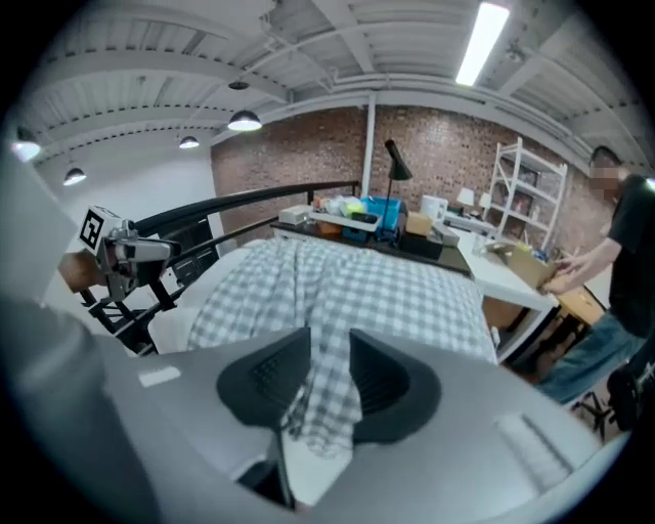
### I'm wondering how far the spot at x=301, y=175 is from the spot at x=365, y=180. Measure in centimeters. Roughly is fine. Spell it out.
one hundred fifty-two centimetres

### I want to know how far the spot at x=217, y=158 is from the camera. Measure in centimeters. Roughly is fine. Spell it out.
four hundred thirty-three centimetres

### I want to know how far the spot at x=375, y=146 is from the camera. Measure in centimeters. Roughly is fine. Spell it out.
two hundred thirty-four centimetres

